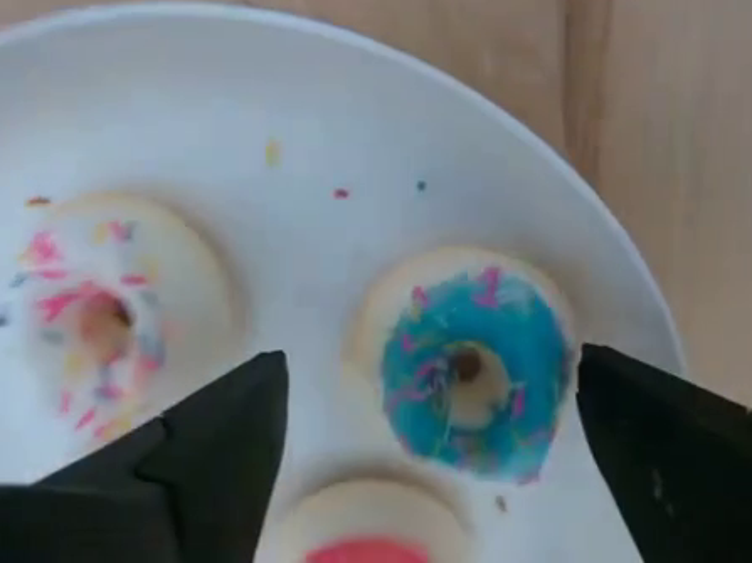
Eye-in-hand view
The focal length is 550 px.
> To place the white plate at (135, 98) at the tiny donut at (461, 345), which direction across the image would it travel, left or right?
right
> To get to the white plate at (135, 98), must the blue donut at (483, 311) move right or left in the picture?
left
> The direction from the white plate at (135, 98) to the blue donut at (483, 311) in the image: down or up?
down
